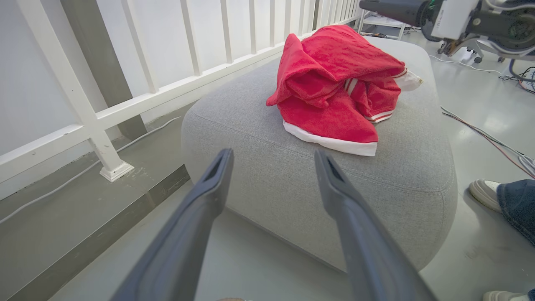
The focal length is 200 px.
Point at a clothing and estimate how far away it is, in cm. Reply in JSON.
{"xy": [334, 88], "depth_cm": 31.0}
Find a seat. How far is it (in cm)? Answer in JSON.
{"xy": [293, 176], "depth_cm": 34.2}
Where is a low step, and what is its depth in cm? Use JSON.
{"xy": [105, 209], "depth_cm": 52.2}
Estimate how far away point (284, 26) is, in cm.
125.5
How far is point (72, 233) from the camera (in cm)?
46.3
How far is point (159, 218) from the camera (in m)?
0.587
